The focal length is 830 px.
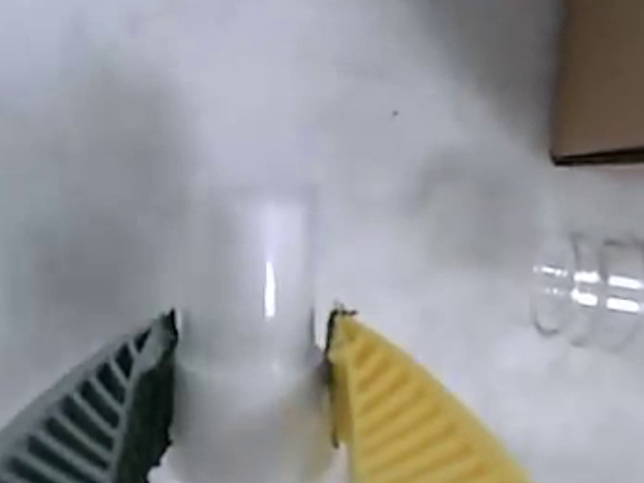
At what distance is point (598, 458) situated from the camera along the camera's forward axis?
157mm

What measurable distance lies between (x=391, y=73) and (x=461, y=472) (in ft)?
0.254

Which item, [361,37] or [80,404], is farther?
[361,37]

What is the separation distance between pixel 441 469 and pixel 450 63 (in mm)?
79

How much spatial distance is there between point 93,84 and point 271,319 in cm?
5.8

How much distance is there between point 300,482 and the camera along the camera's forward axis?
4.73 inches

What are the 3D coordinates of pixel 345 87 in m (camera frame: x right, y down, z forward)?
(0.004, -0.028, 0.151)

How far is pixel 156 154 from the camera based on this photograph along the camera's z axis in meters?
0.147

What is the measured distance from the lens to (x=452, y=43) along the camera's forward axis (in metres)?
0.153

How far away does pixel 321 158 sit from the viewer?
0.150 meters

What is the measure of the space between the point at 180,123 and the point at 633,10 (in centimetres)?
7.5

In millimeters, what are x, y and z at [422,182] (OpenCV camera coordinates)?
(18, -11, 153)

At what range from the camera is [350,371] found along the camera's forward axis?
118 mm

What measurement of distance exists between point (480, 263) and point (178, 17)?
7.0cm

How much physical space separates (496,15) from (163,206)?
7.0 cm

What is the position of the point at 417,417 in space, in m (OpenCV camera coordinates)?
(0.012, 0.023, 0.110)

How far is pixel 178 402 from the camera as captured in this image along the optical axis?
119 mm

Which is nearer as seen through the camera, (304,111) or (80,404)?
(80,404)

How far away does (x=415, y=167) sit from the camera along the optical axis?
6.00 inches

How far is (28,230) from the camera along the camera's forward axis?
5.67 inches
